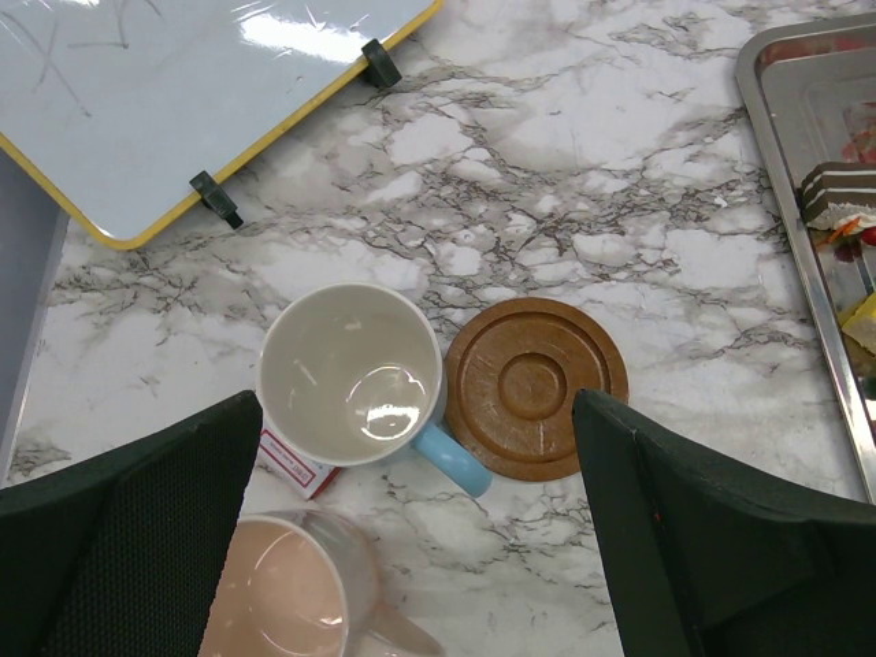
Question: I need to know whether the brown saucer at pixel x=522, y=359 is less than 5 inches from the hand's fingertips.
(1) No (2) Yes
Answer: 1

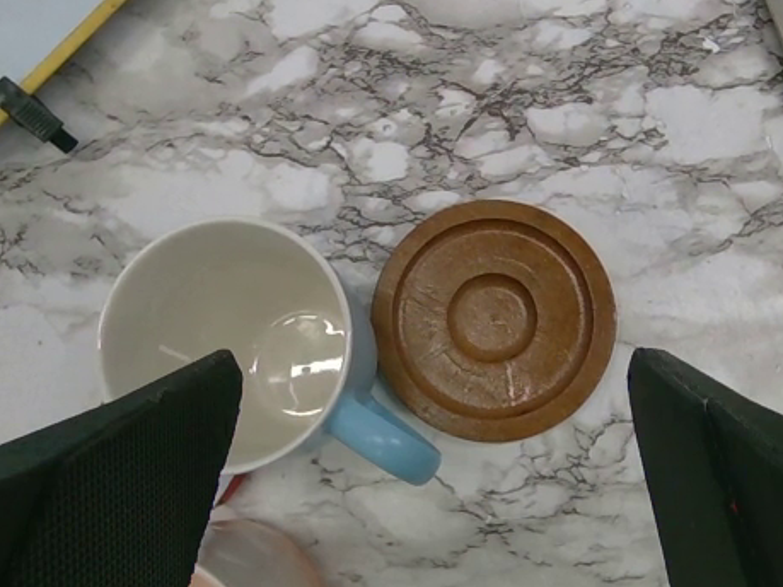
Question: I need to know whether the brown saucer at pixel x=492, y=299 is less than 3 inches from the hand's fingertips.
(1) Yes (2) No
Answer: 2

